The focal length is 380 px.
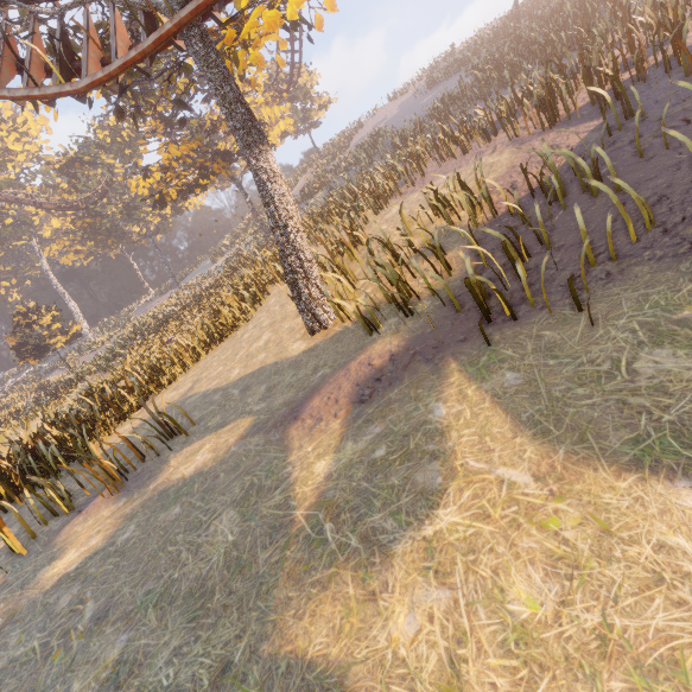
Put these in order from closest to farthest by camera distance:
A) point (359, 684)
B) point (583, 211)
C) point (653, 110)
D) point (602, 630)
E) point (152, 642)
point (602, 630), point (359, 684), point (152, 642), point (583, 211), point (653, 110)

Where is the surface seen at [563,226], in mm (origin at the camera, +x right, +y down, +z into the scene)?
(3465, -1921, 6040)

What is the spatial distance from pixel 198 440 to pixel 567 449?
668 cm

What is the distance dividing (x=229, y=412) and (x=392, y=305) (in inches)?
162

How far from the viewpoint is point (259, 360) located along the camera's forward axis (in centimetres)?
998

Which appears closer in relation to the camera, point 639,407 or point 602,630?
point 602,630

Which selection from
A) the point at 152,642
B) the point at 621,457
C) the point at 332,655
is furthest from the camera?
the point at 152,642

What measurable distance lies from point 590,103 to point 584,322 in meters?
8.99

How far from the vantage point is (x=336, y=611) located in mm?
2945

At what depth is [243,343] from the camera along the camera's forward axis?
1223 cm

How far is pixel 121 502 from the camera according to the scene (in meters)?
6.94

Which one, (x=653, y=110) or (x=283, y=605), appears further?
(x=653, y=110)

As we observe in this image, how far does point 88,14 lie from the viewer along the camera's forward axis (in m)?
8.27

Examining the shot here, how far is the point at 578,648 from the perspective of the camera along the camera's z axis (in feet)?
6.90

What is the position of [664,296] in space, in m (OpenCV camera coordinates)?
(3.39, -0.54, 4.05)

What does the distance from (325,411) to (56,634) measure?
13.3 ft

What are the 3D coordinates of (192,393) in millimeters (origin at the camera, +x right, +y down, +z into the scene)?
(-4408, 1352, 10927)

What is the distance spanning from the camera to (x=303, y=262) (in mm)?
8351

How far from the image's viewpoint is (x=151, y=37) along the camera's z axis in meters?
6.91

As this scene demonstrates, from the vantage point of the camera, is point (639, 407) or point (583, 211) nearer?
point (639, 407)

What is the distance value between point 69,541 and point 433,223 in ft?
33.8

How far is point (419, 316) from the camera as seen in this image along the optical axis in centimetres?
654

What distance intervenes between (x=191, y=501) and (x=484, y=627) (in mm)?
4541
